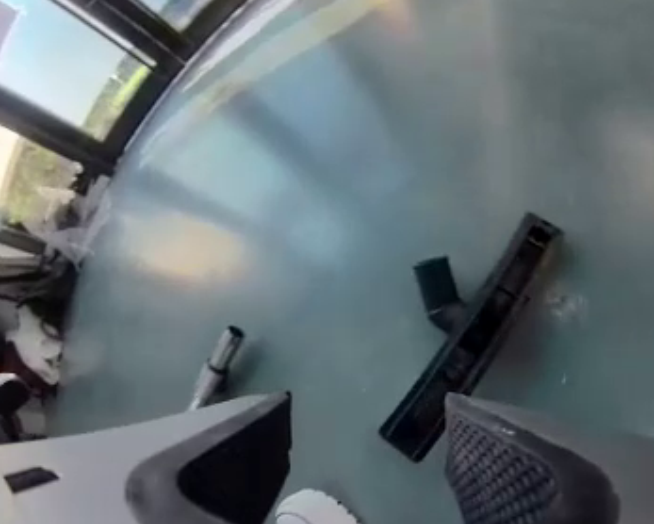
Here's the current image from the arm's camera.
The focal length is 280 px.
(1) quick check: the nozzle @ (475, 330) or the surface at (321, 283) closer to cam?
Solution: The nozzle @ (475, 330).
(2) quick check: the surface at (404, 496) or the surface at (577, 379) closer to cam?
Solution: The surface at (577, 379).
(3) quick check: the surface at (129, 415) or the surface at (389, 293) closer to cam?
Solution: The surface at (389, 293).
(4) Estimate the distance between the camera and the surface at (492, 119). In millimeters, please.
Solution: 313 millimetres.
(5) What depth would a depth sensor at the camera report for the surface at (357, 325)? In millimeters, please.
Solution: 348 millimetres.
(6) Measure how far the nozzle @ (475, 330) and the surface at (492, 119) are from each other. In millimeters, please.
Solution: 279 millimetres.
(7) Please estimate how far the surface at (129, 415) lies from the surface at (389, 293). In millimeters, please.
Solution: 812 millimetres.
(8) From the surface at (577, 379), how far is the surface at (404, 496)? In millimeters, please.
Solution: 219 millimetres.
